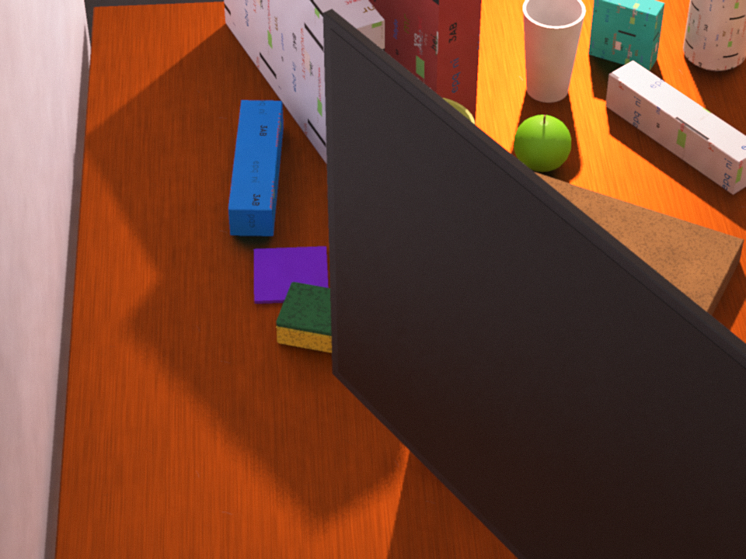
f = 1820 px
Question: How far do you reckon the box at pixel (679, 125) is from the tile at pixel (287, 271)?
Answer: 0.45 metres

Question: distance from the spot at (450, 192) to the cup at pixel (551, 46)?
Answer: 0.74 metres

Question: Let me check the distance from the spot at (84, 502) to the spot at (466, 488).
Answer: 0.38 metres

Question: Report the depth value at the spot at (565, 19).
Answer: 1.97 metres

